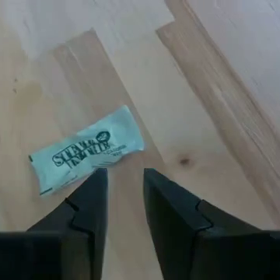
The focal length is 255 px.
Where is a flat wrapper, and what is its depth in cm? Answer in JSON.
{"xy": [85, 156], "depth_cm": 13.7}
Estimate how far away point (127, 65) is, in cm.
14.3
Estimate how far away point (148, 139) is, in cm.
13.5
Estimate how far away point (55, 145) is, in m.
0.141
